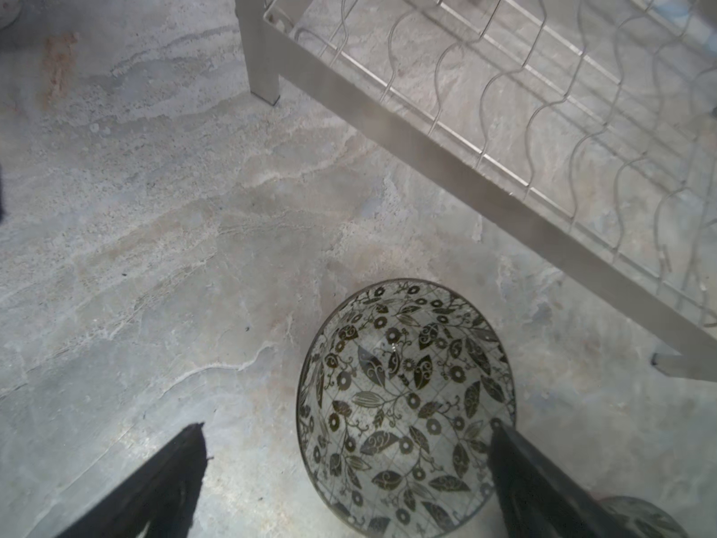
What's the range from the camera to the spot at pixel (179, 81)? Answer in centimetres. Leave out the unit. 21.2
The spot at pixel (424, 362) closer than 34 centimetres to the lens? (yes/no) Yes
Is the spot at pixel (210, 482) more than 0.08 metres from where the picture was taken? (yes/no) Yes
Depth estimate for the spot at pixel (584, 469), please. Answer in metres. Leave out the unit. 0.230
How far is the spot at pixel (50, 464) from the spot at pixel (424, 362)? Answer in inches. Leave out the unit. 8.9
